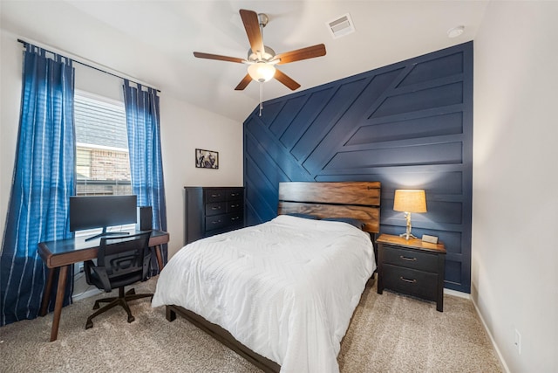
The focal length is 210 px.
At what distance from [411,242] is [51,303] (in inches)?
165

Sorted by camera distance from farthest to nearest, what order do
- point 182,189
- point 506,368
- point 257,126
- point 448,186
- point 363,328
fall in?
point 257,126
point 182,189
point 448,186
point 363,328
point 506,368

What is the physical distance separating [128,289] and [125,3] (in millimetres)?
3262

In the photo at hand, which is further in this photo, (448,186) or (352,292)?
(448,186)

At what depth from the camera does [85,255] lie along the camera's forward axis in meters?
2.04

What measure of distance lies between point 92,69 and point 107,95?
1.02ft

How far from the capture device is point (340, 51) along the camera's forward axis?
2.83 metres

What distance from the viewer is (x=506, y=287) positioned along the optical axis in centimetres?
158

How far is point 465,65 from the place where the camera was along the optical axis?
8.43ft

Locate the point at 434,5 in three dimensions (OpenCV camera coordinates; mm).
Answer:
(1558, -1807, 2111)

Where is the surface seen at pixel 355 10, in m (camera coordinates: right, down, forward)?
(0.79, -1.80, 2.17)

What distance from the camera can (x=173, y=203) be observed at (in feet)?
11.7

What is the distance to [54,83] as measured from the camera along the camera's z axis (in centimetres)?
229

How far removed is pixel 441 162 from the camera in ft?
8.87

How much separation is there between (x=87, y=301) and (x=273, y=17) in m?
3.86

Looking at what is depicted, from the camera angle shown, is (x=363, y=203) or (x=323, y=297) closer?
(x=323, y=297)

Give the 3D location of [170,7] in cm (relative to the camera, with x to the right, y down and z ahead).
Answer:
(-108, -178, 210)

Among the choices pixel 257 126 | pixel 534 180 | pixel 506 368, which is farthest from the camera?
pixel 257 126

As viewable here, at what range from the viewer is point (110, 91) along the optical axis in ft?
9.21

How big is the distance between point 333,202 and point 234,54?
257cm

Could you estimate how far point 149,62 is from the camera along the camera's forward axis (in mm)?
2848

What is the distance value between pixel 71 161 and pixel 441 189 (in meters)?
4.48

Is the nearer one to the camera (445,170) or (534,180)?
(534,180)
